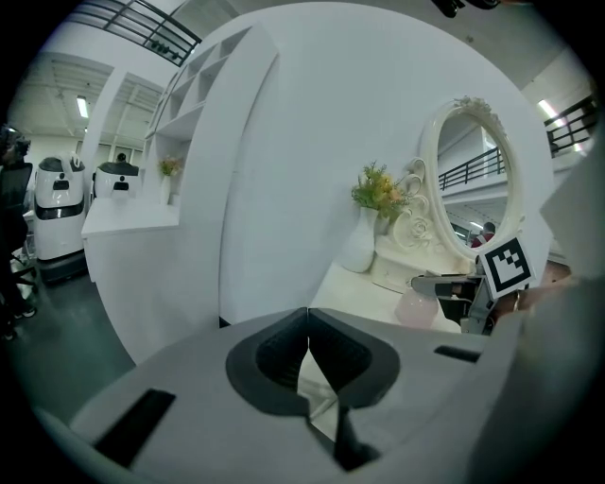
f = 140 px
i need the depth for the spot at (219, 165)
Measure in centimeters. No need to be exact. 54 centimeters
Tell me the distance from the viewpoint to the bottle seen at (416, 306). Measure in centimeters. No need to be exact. 20 centimeters
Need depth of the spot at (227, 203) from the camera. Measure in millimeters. 663 millimeters
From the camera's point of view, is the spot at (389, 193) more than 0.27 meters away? yes
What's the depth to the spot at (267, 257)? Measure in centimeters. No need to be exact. 63 centimeters
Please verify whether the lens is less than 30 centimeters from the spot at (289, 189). no
